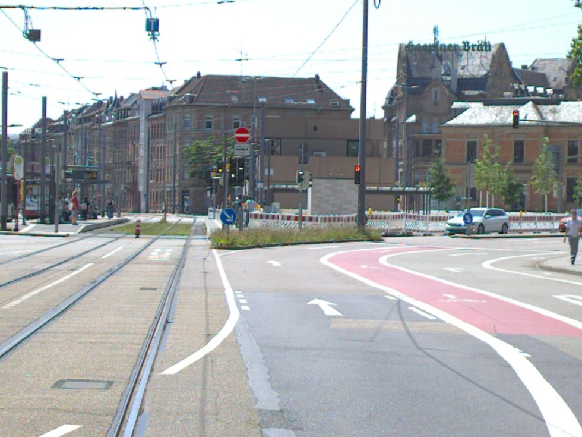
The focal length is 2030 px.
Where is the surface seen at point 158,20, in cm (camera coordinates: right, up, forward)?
(-311, 461, 4782)

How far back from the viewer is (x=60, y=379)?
1685 centimetres

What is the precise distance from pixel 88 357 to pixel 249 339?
375 centimetres

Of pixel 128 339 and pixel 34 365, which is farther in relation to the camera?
pixel 128 339

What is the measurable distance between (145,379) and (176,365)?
1299mm

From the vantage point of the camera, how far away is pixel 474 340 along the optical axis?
2433 cm

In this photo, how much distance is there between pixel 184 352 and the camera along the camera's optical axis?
20.0 meters

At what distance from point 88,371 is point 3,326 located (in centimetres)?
608

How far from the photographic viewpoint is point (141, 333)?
23.0 meters

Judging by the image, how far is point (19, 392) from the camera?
15503 millimetres

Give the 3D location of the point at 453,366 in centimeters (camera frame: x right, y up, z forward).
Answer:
(164, -148, 2053)

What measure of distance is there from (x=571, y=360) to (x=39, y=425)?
32.6ft

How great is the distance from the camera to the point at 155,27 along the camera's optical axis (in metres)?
47.8

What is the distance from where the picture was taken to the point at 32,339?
70.6 feet

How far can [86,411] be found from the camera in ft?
47.0

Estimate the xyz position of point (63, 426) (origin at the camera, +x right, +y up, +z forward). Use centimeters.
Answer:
(-149, -135, 1332)

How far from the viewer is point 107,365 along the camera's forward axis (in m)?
18.2

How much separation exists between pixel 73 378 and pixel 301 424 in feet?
11.1

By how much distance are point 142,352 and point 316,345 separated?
292 cm
